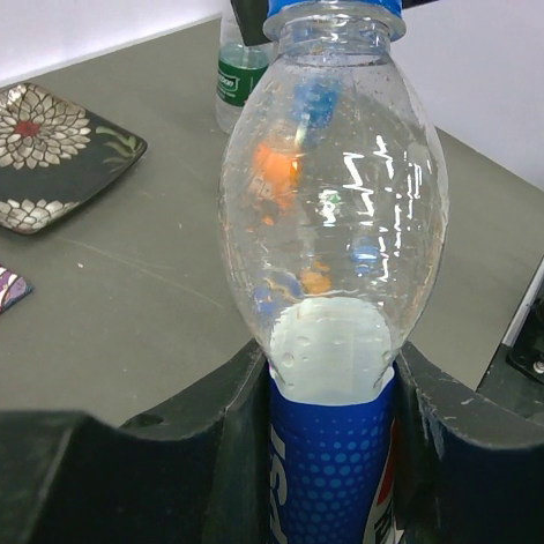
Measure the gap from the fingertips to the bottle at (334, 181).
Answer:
2.9 inches away.
